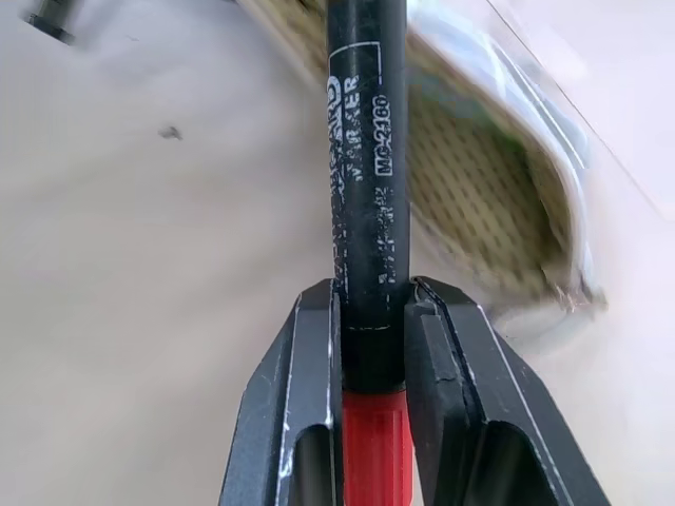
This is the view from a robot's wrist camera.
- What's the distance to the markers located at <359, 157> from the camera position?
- 8.4 centimeters
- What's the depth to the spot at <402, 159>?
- 8.7 centimeters
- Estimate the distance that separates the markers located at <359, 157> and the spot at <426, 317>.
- 3.4 centimeters
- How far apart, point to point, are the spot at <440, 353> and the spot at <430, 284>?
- 2.7 centimeters
